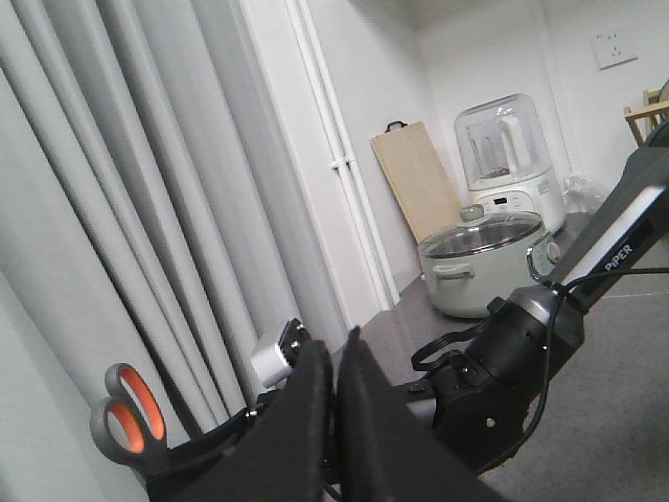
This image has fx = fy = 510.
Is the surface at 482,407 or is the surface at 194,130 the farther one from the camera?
The surface at 194,130.
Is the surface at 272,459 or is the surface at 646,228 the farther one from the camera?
The surface at 646,228.
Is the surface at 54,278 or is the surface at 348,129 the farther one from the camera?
The surface at 348,129.
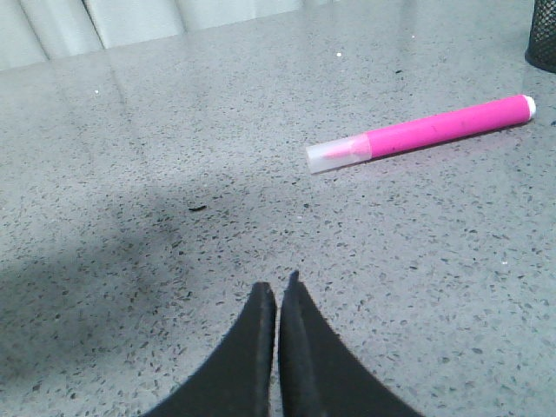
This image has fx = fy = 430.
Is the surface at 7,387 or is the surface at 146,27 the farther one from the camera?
The surface at 146,27.
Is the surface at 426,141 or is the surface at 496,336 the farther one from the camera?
The surface at 426,141.
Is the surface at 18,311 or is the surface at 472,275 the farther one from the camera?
The surface at 18,311.
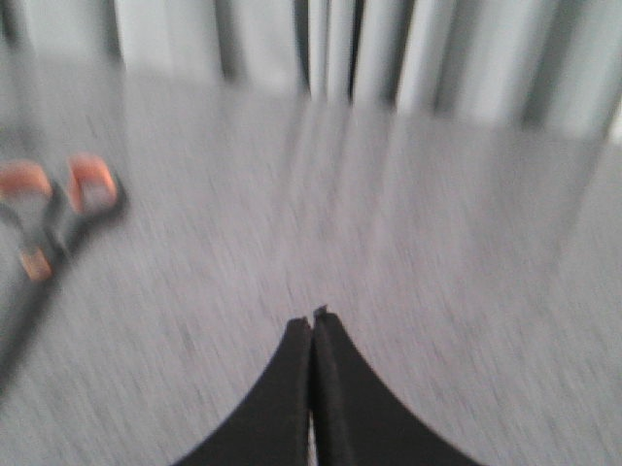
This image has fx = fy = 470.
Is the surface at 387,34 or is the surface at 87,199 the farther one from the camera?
The surface at 387,34.
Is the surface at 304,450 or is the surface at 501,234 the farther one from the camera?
The surface at 501,234.
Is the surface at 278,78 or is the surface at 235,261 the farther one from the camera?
The surface at 278,78.
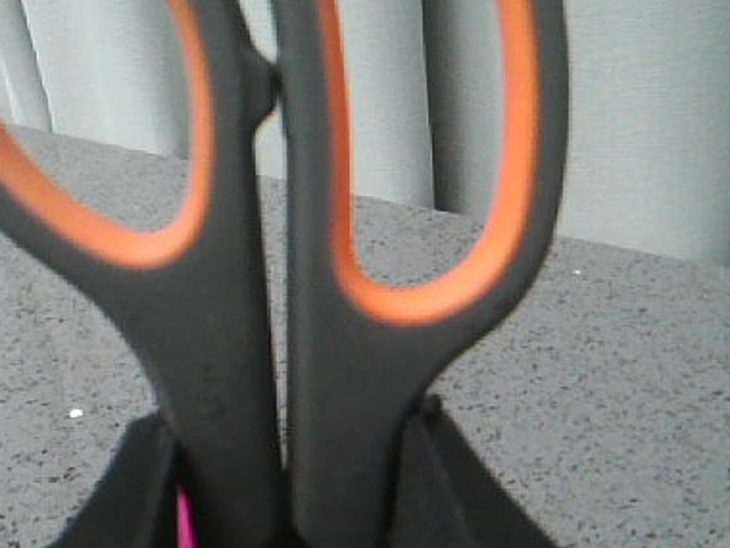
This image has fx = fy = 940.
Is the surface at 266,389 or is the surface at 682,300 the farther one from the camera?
The surface at 682,300.
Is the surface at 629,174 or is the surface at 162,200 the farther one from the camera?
The surface at 162,200.
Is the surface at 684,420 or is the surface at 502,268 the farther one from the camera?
The surface at 684,420.
